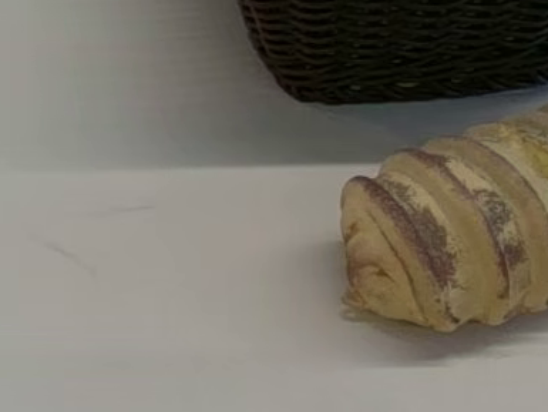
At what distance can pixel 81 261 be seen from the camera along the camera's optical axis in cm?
30.8

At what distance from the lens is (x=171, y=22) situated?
1.509 feet

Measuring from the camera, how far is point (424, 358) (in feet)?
0.93

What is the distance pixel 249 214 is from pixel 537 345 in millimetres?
108

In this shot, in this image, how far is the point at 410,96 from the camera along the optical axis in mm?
403

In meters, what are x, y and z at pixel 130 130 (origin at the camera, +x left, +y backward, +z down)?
(0.060, -0.378, -0.031)

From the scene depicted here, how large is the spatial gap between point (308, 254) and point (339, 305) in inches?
1.06

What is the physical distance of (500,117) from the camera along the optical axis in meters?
0.40

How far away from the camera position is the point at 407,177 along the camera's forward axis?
0.948 feet

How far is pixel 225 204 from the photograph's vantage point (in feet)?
1.11

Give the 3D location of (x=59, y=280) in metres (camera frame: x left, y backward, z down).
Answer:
(0.072, -0.300, 0.025)

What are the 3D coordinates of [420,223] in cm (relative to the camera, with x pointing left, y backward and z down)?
(-4.2, -27.7, 0.6)

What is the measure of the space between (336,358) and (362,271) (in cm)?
2.8

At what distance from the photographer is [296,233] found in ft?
1.08

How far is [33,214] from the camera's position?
0.33 m
